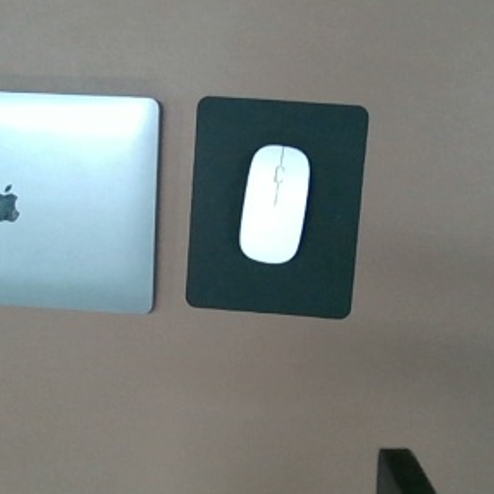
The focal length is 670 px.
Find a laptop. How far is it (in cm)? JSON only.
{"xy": [0, 197], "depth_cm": 66.1}
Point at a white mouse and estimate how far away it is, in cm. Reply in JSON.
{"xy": [276, 197], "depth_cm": 63.3}
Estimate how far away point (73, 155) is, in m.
0.650
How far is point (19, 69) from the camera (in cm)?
65.1
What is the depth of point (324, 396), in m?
0.676
